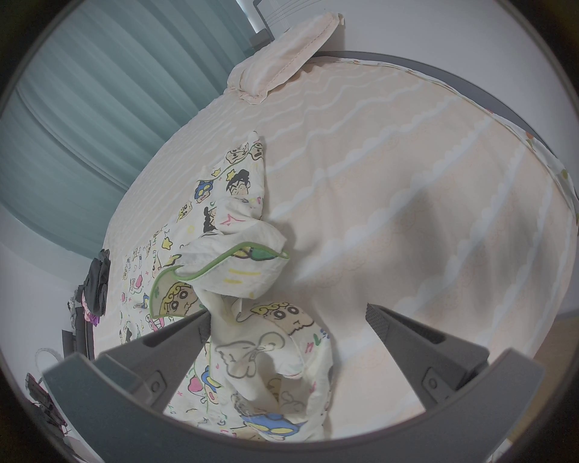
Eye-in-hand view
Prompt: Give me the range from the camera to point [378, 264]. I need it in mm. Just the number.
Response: 120

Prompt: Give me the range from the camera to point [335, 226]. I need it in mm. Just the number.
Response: 147

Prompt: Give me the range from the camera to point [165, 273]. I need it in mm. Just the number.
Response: 88

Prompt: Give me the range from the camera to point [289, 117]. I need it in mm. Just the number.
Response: 263

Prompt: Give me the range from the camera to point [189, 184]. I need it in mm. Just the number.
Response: 314

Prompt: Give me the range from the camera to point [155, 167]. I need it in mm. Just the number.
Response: 624

